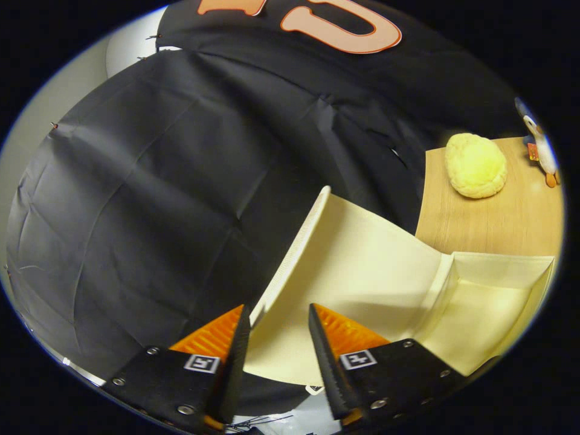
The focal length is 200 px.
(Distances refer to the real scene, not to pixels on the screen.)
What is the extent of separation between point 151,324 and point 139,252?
0.907ft

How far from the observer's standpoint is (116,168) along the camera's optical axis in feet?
1.466

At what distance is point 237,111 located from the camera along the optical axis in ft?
2.003

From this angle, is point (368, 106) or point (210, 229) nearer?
point (210, 229)

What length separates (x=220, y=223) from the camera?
57.2 cm

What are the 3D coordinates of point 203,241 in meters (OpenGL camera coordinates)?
(-0.254, -0.082, -0.544)

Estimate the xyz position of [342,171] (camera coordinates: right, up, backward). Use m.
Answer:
(0.218, 0.215, -0.776)

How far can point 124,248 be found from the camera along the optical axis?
43.5 cm

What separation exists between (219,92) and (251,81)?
0.141 metres

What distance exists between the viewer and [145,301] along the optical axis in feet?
1.428

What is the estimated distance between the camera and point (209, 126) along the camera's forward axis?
581mm

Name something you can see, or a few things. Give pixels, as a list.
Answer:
- table (495, 224)
- box (489, 301)

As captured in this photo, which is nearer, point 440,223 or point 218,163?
point 440,223

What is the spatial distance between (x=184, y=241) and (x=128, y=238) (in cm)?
18.6

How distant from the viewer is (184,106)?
1.802 feet

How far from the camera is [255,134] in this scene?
2.069ft

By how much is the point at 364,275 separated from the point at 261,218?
1.624 feet
